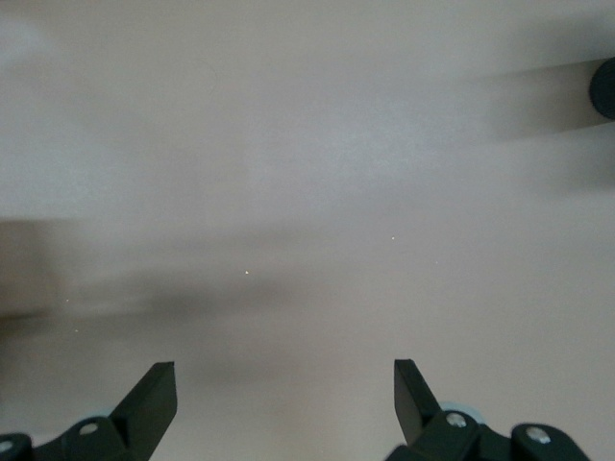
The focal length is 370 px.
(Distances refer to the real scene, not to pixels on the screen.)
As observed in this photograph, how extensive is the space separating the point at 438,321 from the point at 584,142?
1.193 ft

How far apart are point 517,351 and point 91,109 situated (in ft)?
2.641

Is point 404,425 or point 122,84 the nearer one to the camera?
point 404,425

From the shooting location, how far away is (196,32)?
1.861ft

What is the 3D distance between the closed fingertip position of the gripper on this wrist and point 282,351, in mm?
495

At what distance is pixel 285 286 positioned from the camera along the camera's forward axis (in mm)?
621

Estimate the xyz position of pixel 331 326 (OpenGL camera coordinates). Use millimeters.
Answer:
(36, -159, -628)

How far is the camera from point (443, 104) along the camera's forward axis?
0.575 meters

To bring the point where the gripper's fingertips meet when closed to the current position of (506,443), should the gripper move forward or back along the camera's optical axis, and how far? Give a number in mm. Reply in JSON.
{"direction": "back", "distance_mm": 60}

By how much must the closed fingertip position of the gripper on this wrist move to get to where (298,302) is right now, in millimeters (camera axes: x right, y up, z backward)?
(-9, -58, -460)

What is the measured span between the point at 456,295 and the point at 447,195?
167 mm

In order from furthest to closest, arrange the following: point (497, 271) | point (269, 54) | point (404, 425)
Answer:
point (497, 271) → point (269, 54) → point (404, 425)

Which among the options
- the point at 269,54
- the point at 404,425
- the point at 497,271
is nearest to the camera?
the point at 404,425

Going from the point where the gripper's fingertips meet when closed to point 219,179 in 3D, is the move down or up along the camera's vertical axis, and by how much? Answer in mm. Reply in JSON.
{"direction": "up", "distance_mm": 145}

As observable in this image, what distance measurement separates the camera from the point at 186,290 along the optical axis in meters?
0.626

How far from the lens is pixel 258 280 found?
0.621m

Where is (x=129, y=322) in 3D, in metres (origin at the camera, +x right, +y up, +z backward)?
(-0.310, -0.155, -0.635)

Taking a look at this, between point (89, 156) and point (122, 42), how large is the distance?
0.185 m

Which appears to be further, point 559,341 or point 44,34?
point 559,341

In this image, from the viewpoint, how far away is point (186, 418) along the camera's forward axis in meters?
0.657

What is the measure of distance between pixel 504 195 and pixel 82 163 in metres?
0.683

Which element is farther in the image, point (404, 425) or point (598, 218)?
point (598, 218)

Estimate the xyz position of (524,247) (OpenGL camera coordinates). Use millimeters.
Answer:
(349, -25, -601)

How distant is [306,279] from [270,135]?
24.0cm

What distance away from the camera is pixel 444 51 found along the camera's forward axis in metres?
0.564

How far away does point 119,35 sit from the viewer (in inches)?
22.43

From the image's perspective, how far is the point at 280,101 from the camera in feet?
1.903
